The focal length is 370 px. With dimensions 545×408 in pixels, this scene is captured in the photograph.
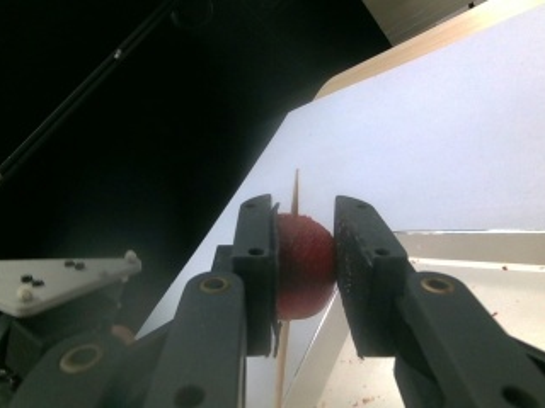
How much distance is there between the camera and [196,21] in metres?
1.199

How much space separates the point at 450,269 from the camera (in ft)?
0.663

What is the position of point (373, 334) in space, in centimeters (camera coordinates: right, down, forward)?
(2.2, 2.8, 8.0)

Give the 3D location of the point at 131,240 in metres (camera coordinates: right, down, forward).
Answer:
(-0.391, 0.102, 1.028)

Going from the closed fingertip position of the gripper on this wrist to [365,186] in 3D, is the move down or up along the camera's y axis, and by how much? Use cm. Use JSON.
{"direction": "up", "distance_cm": 2.2}

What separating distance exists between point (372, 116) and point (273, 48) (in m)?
0.993

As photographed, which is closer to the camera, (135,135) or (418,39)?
(418,39)

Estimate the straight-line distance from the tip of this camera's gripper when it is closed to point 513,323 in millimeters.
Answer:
118

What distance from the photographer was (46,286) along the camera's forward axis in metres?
0.153

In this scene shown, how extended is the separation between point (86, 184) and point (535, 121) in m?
1.019

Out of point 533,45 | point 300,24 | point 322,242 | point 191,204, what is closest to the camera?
point 322,242

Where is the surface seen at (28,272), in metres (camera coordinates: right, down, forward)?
(-0.108, 0.031, 0.162)

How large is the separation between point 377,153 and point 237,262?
0.286m

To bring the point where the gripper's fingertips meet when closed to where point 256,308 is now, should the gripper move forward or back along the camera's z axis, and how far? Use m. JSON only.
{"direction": "back", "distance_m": 0.034}

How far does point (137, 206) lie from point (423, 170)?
91.5 cm

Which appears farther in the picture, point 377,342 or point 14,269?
point 14,269

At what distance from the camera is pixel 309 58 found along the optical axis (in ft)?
4.304

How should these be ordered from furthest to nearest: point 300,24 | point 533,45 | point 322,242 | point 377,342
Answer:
1. point 300,24
2. point 533,45
3. point 322,242
4. point 377,342

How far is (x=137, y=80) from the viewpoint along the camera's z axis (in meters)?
1.090

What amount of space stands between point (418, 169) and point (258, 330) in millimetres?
237

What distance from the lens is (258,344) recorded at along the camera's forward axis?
81 millimetres

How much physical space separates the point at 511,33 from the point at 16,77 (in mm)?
1105

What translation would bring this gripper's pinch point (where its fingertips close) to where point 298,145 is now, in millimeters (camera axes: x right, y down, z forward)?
(26, -83, 373)

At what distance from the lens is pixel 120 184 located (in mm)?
1032

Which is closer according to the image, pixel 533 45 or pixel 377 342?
pixel 377 342

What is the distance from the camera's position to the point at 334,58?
4.377 ft

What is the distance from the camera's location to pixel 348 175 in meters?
0.349
